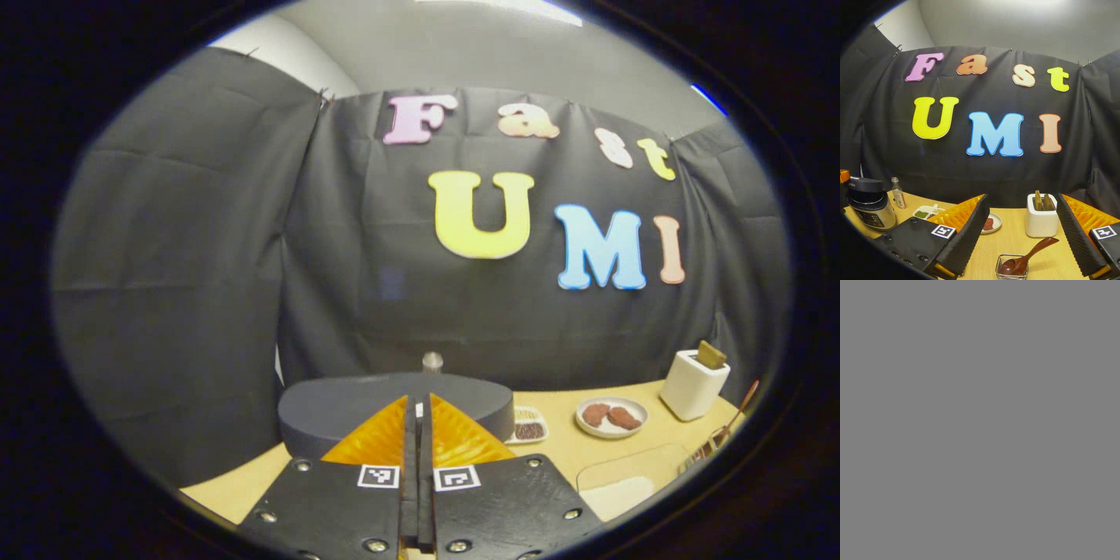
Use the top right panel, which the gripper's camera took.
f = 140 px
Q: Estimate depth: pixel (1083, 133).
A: 86.9 cm.
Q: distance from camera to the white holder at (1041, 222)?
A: 39.4 cm.
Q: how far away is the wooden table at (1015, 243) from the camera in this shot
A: 39.1 cm.
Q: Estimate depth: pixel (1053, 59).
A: 106.3 cm.
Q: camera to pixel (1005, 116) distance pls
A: 97.4 cm.
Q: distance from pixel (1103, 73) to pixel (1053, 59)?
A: 55.6 cm.
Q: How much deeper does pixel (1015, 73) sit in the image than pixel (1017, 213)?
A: 37.2 cm.
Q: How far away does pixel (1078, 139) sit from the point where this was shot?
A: 89.1 cm.
